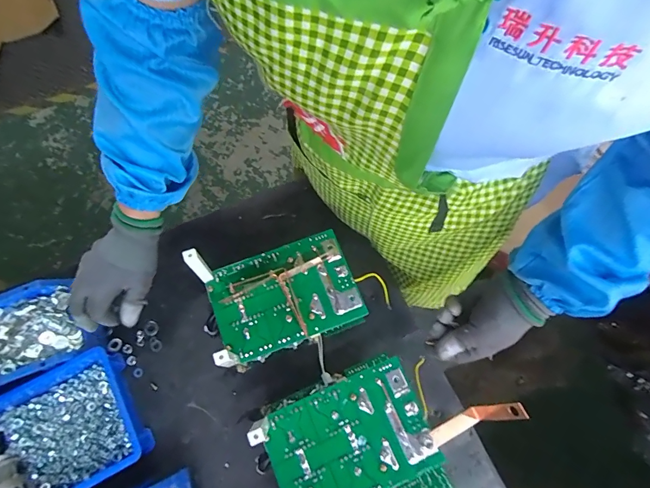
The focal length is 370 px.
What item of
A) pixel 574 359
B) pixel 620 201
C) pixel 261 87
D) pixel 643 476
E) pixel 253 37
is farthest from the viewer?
pixel 261 87

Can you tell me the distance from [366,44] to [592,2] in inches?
3.82

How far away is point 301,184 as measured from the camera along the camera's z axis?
0.634 meters

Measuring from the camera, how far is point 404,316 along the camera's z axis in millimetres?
569

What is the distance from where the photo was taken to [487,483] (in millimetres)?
499

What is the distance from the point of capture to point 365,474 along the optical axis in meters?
0.378

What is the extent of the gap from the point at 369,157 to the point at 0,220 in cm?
152.2

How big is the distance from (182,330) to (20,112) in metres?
1.442

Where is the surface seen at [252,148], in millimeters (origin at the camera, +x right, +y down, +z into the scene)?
(-291, -377, 1457)

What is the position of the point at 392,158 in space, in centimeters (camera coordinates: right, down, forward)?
(4.8, -6.2, 27.1)

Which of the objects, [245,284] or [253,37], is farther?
[245,284]

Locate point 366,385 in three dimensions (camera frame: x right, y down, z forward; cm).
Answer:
(4.4, 15.3, 40.6)

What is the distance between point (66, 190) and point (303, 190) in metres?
1.150

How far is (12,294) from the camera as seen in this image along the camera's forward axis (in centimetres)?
45.4

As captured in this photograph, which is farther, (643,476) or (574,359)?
(574,359)

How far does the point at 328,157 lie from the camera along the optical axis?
0.421 metres

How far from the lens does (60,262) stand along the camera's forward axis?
4.000ft

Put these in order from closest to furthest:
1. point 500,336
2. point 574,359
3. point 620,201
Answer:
1. point 620,201
2. point 500,336
3. point 574,359

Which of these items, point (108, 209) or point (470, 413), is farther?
point (108, 209)

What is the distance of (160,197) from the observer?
0.402m

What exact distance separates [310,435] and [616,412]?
1.286 meters

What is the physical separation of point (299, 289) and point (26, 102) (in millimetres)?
1635

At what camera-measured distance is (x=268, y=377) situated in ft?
1.706
